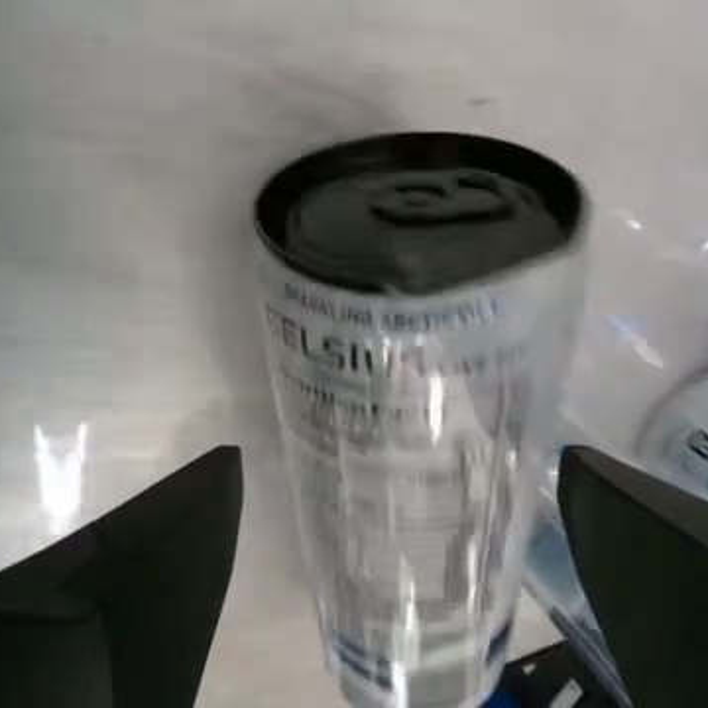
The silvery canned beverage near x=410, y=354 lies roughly 1.1 in from the fingertips.
